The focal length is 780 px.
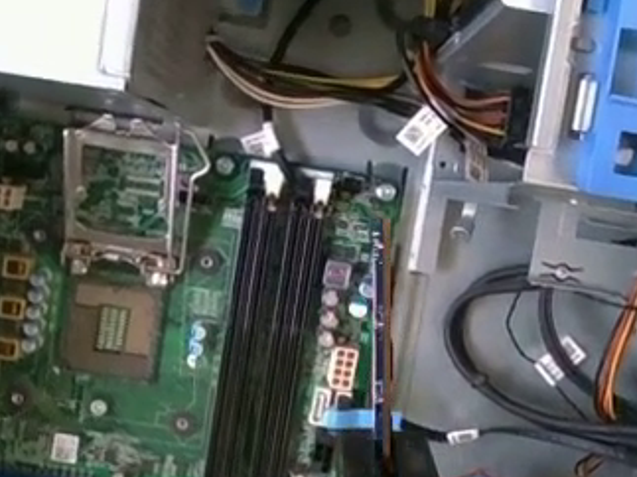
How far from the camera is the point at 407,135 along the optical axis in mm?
325

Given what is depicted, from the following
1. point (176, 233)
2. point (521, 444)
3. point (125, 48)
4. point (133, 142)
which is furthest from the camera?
point (521, 444)

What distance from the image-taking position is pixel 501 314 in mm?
369

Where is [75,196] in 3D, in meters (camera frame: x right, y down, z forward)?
(-0.103, -0.018, 0.334)

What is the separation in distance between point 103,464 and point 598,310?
0.24 m

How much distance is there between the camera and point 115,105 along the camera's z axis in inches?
10.88

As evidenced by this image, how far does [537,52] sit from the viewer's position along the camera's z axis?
9.80 inches

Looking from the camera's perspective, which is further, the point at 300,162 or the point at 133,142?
the point at 300,162

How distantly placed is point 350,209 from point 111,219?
0.11 m

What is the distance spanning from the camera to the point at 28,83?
228mm

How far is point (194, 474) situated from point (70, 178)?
14.5cm

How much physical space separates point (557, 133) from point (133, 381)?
0.755ft

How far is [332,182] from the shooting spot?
342mm

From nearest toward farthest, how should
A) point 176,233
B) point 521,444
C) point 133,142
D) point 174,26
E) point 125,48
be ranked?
point 125,48 → point 174,26 → point 133,142 → point 176,233 → point 521,444

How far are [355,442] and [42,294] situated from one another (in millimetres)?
219

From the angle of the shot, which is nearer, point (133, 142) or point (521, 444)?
point (133, 142)

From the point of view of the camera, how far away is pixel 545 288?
0.34 metres

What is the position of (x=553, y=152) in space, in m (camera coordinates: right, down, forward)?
(0.061, -0.022, 0.203)

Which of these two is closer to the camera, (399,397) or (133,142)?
(133,142)

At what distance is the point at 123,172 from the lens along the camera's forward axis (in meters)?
0.35

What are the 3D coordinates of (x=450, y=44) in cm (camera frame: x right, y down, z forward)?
(4.8, -7.0, 28.0)

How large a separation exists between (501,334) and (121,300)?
0.583 feet

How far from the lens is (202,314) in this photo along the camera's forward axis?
35.2 centimetres
